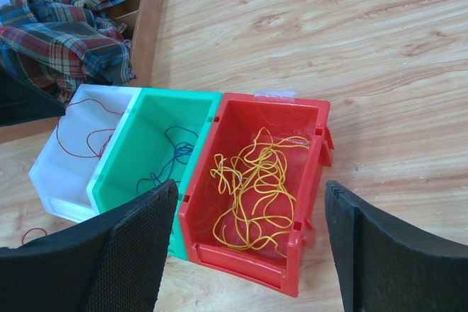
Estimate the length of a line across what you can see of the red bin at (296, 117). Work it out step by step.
True size ≈ 18.0 cm
Edges: (231, 273), (286, 99)
Size in pixels = √((286 - 231)² + (273 - 99)²) = 182 px
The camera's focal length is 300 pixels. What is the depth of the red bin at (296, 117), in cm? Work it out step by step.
Distance = focal length · true size / size in pixels = 300 · 18.0 / 182 = 29.7 cm
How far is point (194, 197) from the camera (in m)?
0.298
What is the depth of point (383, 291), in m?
0.078
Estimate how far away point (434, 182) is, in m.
0.305
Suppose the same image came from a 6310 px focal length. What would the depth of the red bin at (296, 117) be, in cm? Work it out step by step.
Distance = focal length · true size / size in pixels = 6310 · 18.0 / 182 = 624.1 cm
